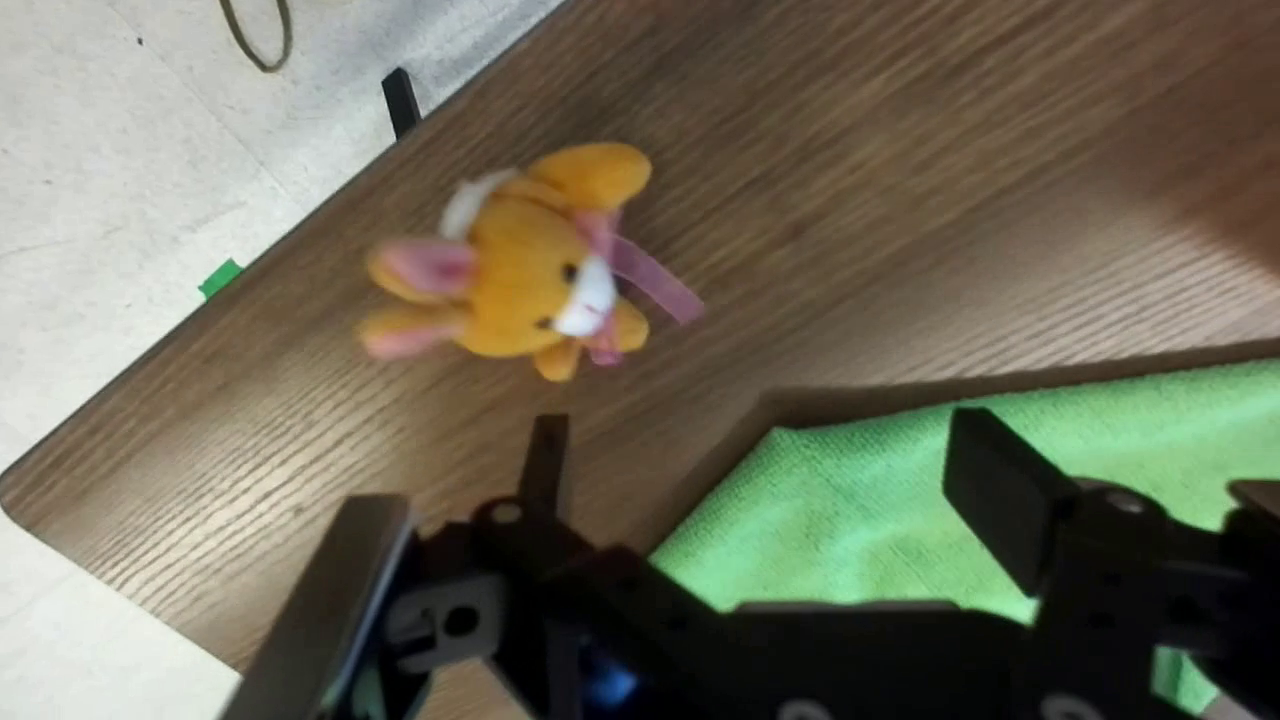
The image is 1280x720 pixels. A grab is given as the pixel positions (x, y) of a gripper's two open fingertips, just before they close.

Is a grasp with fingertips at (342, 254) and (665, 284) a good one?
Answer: Yes

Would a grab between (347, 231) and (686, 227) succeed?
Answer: Yes

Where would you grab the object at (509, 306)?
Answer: [[365, 210], [661, 331]]

